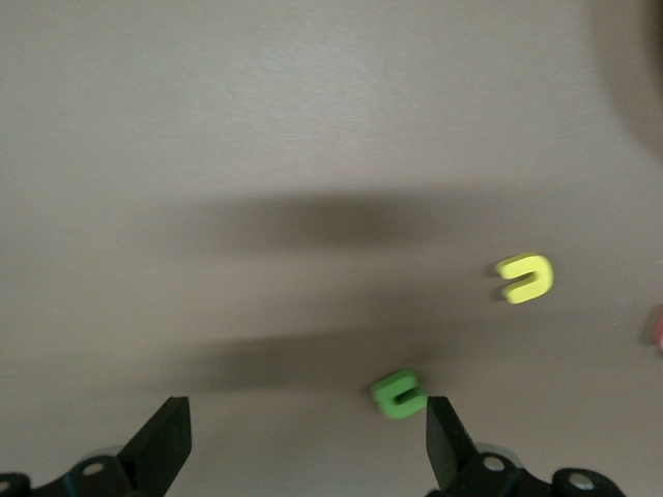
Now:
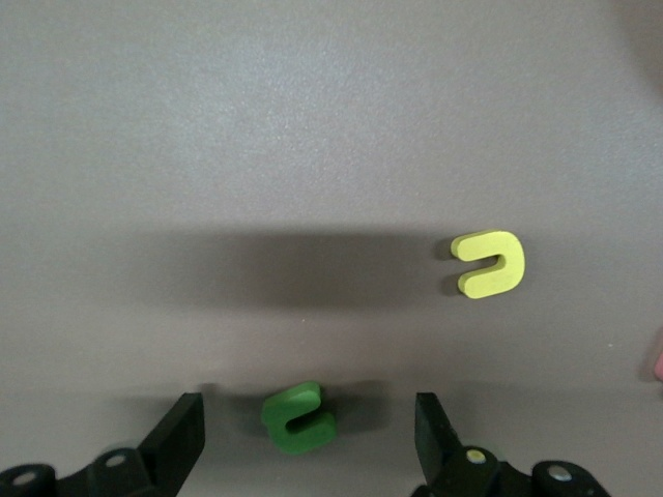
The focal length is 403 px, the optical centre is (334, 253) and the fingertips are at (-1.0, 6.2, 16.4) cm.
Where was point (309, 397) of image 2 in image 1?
[408, 380]
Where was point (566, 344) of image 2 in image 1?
[584, 325]
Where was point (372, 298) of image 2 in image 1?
[442, 308]
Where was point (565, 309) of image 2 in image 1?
[582, 302]
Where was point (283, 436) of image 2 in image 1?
[390, 407]
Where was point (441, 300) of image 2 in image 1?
[491, 305]
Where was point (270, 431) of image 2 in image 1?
[383, 404]
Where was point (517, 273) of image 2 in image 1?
[547, 283]
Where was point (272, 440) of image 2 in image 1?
[384, 410]
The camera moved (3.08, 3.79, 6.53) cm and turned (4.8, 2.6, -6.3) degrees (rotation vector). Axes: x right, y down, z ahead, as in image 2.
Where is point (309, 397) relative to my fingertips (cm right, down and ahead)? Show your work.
Match in image 1: (408, 380)
Lens distortion: small
With the camera's turn undone = (408, 380) rotated by (-4.8, -2.6, 6.3) degrees = (375, 424)
Parallax in x = 375 - 309 = 66 px
Pixels from centre = 375 - 334 = 41 px
Depth = (focal length · move right - pixels from centre · move ahead) / parallax = (403 · 3.08 - 41 · 6.53) / 66 = (1241.24 - 267.73) / 66 = 973.51 / 66 = 14.8 cm
Right of the camera = (x - centre x) · depth / focal length = (309 - 334) · 14.8 / 403 = -0.9 cm
Down from the camera = (y - centre y) · depth / focal length = (397 - 253) · 14.8 / 403 = 5.3 cm
From the fingertips = (right, down, depth) - fingertips = (-0.9, 5.3, 14.8) - (-1.0, 6.2, 16.4) = (0.1, -0.9, -1.6) cm
Between the fingers? maybe
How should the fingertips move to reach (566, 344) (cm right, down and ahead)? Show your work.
Match in image 1: (584, 325)
Lens distortion: small
With the camera's turn undone = (584, 325) rotated by (-4.8, -2.6, 6.3) degrees = (553, 384)
Parallax in y = 384 - 344 = 40 px
Pixels from centre = 384 - 253 = 131 px
Depth = (focal length · move down - pixels from centre · move ahead) / parallax = (403 · 3.79 - 131 · 6.53) / 40 = (1527.37 - 855.43) / 40 = 671.94 / 40 = 16.8 cm
Right of the camera = (x - centre x) · depth / focal length = (566 - 334) · 16.8 / 403 = 9.7 cm
Down from the camera = (y - centre y) · depth / focal length = (344 - 253) · 16.8 / 403 = 3.8 cm
From the fingertips = (right, down, depth) - fingertips = (9.7, 3.8, 16.8) - (-1.0, 6.2, 16.4) = (10.7, -2.4, 0.4) cm
Between the fingers? no
